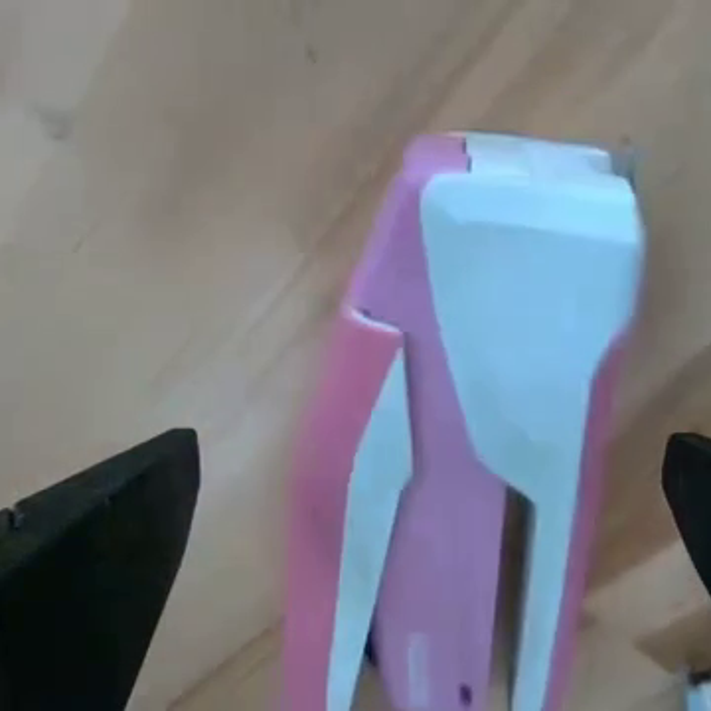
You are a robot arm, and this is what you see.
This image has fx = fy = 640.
Query: how far left-right is the pink stapler relative to the hand
Result: 0.5 centimetres right.
Query: find the forward offset of the pink stapler from the fingertips along the tool axis
Result: 1.5 centimetres.
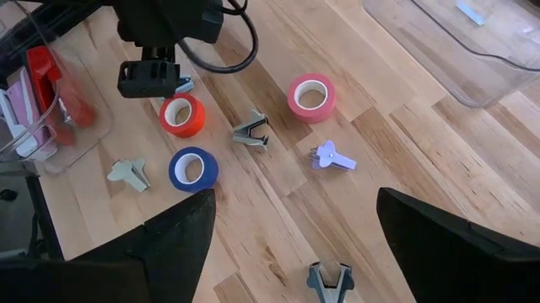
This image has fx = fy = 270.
Query: how far left-right is the orange tape roll at (184, 130) relative to the hand
Result: 13.9 centimetres left.
Query: find the forward offset of the red tape roll at (312, 81) from the fingertips along the tool axis
Result: 27.7 centimetres.
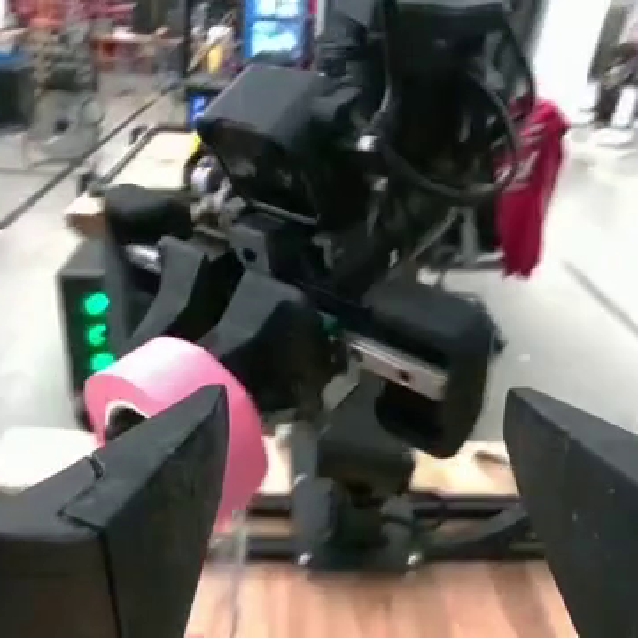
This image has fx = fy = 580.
Query: how far left-right is the pink tape roll relative to the hand
Result: 5.9 centimetres left.
Query: find the forward offset of the pink tape roll from the fingertips along the tool axis
Result: 7.0 centimetres.
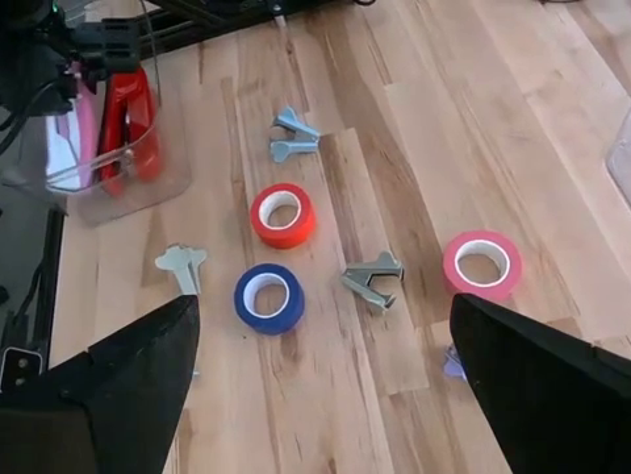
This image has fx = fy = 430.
Query: how far left-right is the red-orange tape roll at (288, 236) relative to the hand
Result: 1.4 centimetres left.
Query: find the forward offset of the red-orange tape roll at (288, 236) from the fingertips along the tool axis
Result: 29.0 centimetres.
